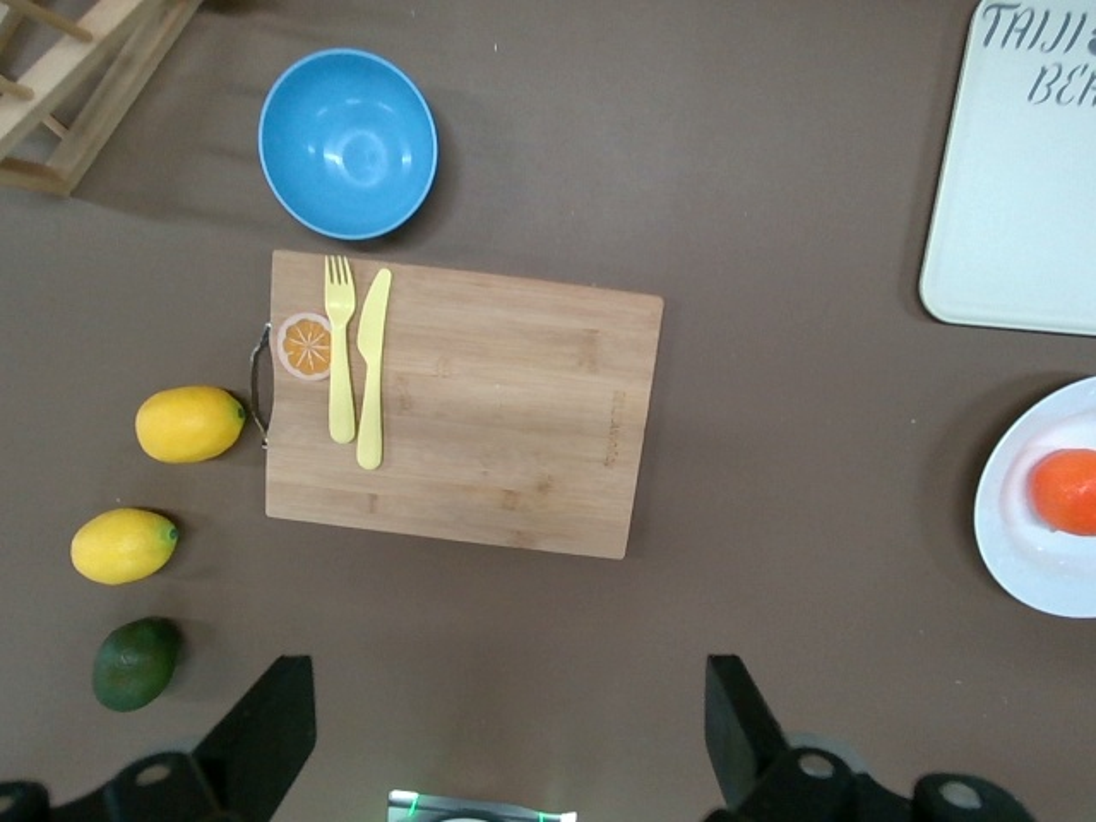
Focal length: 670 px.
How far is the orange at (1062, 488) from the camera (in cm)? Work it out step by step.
Physical size: about 6.8 cm
Edge pixels: (1062, 451), (1062, 530)
Size in pixels = 530 - 451 = 79 px
Distance from the camera = focal length * physical size / size in pixels = 670 * 6.8 / 79 = 57.7 cm
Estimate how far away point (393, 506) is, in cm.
59.6
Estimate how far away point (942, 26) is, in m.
0.518
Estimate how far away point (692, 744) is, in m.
0.661
